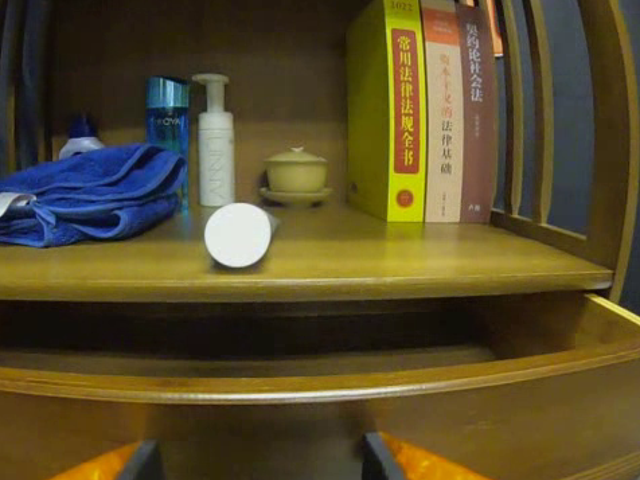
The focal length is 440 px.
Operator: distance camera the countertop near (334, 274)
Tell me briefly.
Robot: The camera is 0.23 m from the countertop near (334, 274).
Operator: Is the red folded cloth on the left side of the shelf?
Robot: There is a folded cloth on the left side of the shelf, but it is blue, not red.
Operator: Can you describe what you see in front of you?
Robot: I see a wooden shelf holding a folded blue cloth, some bottles, a white round-ended item, a small lidded cup on a saucer and three thick books with Chinese titles, above an open, empty-looking drawer.
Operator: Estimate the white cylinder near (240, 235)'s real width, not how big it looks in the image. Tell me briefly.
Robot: Somewhere near 0.04 m.
